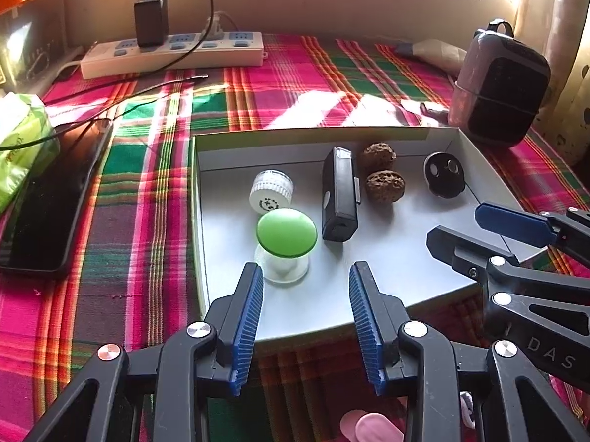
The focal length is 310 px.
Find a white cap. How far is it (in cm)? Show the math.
Pixel: (271, 191)
Opposite edges: (249, 197), (292, 183)
Apparent size = √((292 − 249)² + (197 − 183)²) = 45 px
Real size ≈ 3.0 cm
Distance = focal length × real size / apparent size = 310 × 3.0 / 45 = 20.7 cm
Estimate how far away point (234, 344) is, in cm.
7.4
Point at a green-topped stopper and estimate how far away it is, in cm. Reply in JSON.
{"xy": [287, 233], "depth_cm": 16.4}
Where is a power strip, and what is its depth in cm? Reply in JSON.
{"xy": [172, 52], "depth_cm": 32.9}
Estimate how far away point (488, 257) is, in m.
0.124
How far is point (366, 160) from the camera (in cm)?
23.5
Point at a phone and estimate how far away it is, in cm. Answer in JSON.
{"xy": [52, 203], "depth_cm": 17.3}
